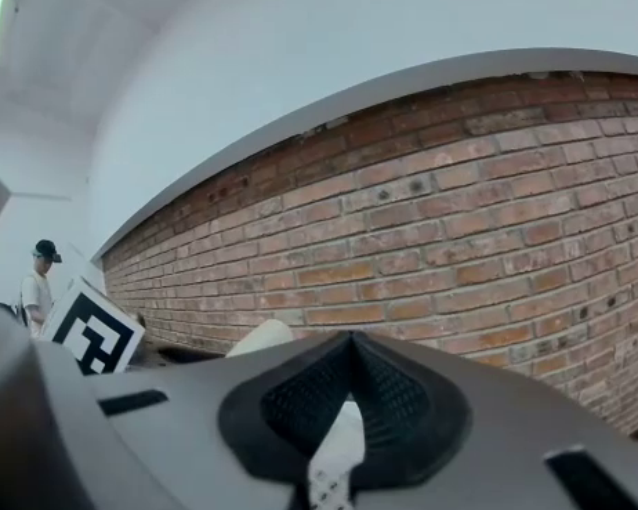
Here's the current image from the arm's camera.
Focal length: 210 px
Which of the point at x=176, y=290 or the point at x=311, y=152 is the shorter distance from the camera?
The closer one is the point at x=311, y=152.
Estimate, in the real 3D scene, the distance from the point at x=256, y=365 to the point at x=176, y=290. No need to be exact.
approx 45 in
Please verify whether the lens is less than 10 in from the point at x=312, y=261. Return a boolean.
false
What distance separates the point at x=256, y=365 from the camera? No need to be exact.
The depth is 3 in.
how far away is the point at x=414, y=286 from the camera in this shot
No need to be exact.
It's roughly 19 in from the lens.
